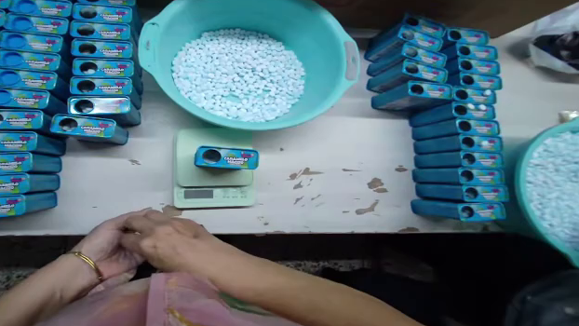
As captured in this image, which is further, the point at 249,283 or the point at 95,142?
the point at 95,142

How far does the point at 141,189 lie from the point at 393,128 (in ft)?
1.65

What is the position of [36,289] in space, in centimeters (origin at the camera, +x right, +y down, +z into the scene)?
(-23.3, 15.9, 24.6)

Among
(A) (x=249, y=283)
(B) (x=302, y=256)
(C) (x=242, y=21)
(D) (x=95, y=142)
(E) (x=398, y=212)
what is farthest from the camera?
(B) (x=302, y=256)

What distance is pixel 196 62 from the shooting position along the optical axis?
0.49m

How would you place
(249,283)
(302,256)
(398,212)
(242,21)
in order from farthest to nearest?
(302,256), (398,212), (242,21), (249,283)

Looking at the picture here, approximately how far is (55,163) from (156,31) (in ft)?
1.02

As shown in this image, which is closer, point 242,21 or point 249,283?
point 249,283

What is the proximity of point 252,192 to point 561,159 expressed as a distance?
526 millimetres

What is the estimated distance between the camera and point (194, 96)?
1.548ft

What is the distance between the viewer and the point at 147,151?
46.5 centimetres

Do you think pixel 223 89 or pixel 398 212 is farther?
pixel 398 212

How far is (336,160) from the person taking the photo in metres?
0.59

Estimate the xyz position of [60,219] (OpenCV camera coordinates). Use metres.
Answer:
(-0.369, 0.125, 0.424)

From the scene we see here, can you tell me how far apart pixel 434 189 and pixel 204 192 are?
41.4 cm

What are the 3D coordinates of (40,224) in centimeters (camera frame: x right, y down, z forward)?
(-39.6, 13.6, 41.5)

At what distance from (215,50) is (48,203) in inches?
17.42

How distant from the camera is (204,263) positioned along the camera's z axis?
0.28 meters

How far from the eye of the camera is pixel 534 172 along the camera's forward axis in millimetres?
584

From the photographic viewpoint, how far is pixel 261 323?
190 mm

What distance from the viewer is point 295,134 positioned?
0.56m

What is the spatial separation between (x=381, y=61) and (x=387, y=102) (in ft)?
0.34

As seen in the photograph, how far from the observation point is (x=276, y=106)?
1.766 feet
